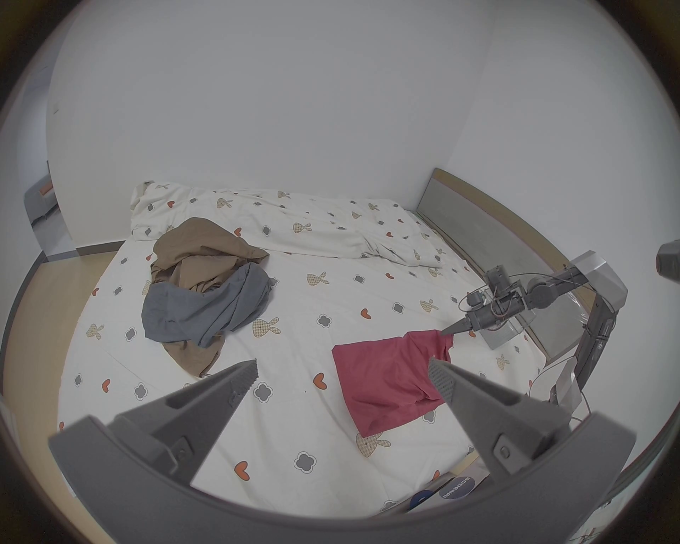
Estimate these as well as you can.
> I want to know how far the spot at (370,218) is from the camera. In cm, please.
Roughly 107.5 cm.
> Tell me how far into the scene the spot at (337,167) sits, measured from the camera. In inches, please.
Estimated at 41.8 in.
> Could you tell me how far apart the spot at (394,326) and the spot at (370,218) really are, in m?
They're about 0.698 m apart.
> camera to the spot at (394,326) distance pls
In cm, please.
The depth is 60.2 cm.
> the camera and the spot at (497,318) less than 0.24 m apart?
No
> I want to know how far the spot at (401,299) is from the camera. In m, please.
Roughly 0.705 m.
